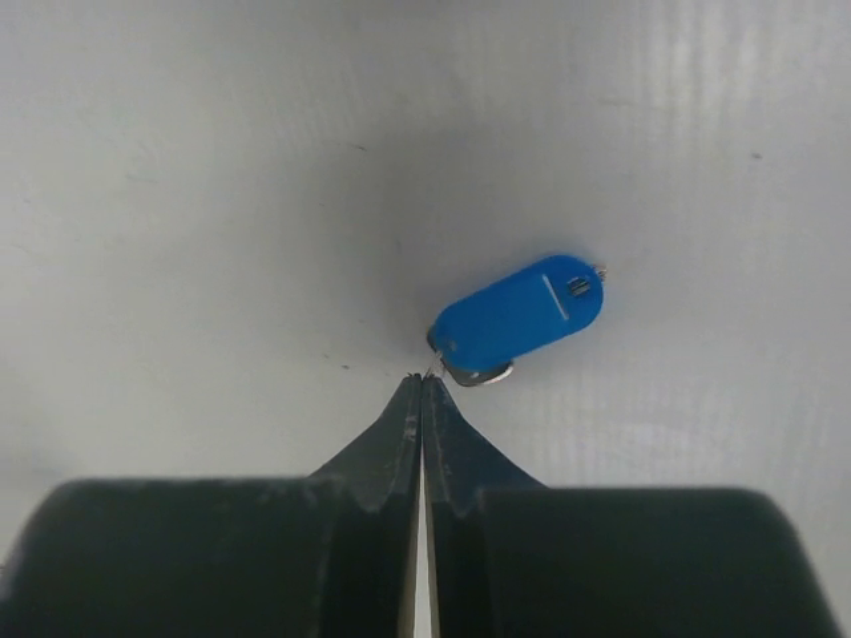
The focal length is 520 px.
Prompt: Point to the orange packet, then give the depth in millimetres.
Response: Not in view.

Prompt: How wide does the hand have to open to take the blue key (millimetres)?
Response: 21 millimetres.

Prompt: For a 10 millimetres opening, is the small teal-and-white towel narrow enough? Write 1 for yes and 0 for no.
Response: No small teal-and-white towel in this image.

